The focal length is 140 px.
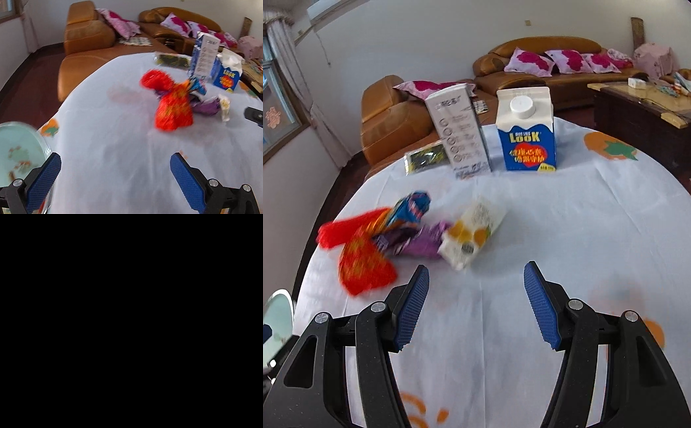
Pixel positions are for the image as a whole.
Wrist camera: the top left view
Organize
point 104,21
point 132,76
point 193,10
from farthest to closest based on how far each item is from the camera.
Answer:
point 193,10 > point 104,21 > point 132,76

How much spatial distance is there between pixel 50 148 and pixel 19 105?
1380 mm

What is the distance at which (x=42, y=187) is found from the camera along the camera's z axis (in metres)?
0.064

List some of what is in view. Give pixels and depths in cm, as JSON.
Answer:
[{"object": "pale green trash bin", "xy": [3, 161], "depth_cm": 19.5}]

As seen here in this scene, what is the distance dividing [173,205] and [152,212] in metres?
0.026

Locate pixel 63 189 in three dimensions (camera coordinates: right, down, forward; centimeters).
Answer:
(-7.5, 9.3, 12.1)

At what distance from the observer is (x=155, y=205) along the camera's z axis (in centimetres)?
11.9

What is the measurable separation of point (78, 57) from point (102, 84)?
76.6 centimetres

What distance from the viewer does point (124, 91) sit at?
26.4 cm

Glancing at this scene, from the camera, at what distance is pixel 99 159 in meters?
0.154

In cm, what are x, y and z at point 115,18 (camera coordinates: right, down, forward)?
(-14.0, -92.0, 121.4)

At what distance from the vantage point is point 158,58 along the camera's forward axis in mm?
371

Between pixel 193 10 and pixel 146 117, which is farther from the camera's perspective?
pixel 193 10

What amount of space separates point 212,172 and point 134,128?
0.451ft

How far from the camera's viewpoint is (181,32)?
74.12 inches

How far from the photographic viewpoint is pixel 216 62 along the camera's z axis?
1.121 feet

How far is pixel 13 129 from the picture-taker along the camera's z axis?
188 mm

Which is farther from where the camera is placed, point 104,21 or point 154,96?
point 104,21
